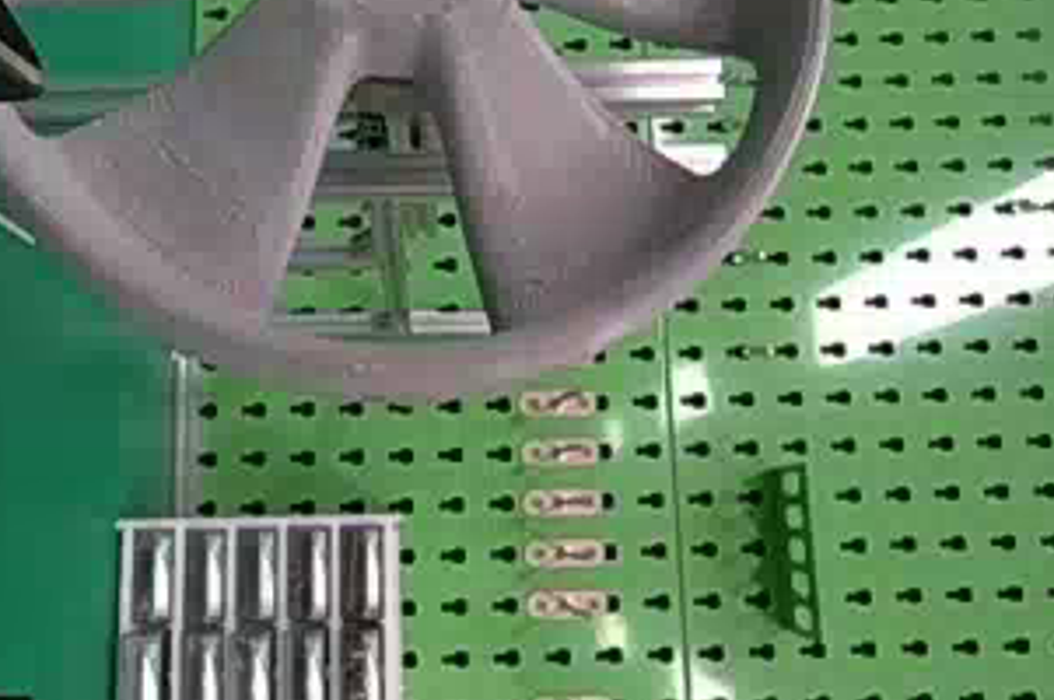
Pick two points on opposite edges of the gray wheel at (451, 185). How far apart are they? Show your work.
Actual span ≈ 23.1 cm
Endpoints: (1, 185), (775, 185)
Span in the image = 775 - 1 = 774 px
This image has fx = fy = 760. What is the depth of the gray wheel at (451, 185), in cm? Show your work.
Distance from the camera = focal length × actual span / span in the image = 760 × 23.1 / 774 = 22.7 cm
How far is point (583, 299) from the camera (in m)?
0.24
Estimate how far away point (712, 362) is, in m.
0.78
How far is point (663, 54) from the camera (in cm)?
83.7
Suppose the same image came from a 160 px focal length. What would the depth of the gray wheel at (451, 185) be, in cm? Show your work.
Distance from the camera = focal length × actual span / span in the image = 160 × 23.1 / 774 = 4.8 cm
